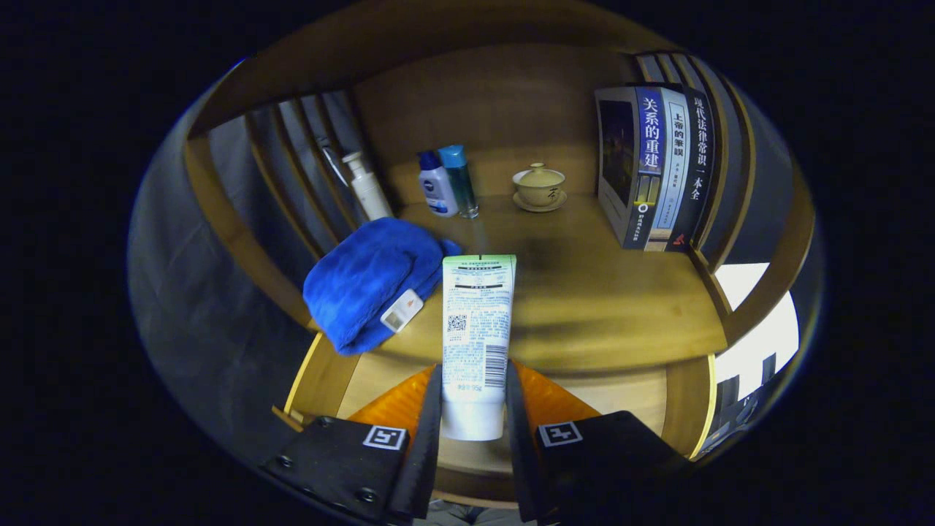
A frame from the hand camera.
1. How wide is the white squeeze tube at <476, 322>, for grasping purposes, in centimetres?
Approximately 3.4 centimetres.
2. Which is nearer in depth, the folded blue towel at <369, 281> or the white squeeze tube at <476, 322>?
Closer: the white squeeze tube
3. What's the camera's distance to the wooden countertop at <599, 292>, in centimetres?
23.9 centimetres or so.
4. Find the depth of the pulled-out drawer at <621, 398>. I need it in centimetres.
Depth: 24.0 centimetres.
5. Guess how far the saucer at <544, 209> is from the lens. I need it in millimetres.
It's about 360 millimetres away.
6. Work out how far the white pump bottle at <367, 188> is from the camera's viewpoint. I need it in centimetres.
That's 36.1 centimetres.
